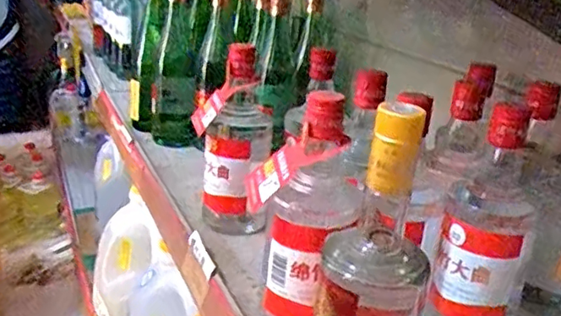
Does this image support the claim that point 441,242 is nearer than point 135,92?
Yes

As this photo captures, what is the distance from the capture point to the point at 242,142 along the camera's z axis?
654mm

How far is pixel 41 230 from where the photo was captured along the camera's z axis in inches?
67.86

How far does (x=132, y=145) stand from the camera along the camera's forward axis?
93.5 centimetres

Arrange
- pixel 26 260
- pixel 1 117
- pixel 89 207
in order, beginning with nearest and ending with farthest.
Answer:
1. pixel 89 207
2. pixel 26 260
3. pixel 1 117

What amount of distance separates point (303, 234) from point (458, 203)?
0.143 metres

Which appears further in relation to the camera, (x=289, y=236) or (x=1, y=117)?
(x=1, y=117)

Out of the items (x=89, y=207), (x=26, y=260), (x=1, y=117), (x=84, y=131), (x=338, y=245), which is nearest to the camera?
(x=338, y=245)

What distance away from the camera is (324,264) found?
1.421 ft

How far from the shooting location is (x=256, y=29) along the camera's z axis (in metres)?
0.881

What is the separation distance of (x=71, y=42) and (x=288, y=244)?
1.825 m

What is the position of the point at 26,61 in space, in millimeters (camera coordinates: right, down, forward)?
(-968, -369, 2207)

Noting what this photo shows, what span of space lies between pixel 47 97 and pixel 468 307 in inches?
90.69

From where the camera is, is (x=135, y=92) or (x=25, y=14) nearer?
(x=135, y=92)

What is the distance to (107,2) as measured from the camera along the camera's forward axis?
1284 millimetres

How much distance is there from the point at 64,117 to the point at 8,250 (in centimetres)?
58.9

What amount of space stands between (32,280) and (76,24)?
0.889m

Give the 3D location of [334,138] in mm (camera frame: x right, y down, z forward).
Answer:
(43, -16, 461)

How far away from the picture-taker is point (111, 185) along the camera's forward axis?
136.5 cm

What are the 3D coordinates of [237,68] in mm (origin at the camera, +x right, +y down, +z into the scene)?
(-48, -99, 645)

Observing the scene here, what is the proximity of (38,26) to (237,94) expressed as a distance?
5.517 ft

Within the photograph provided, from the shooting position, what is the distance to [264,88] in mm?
854

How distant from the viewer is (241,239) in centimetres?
71.3
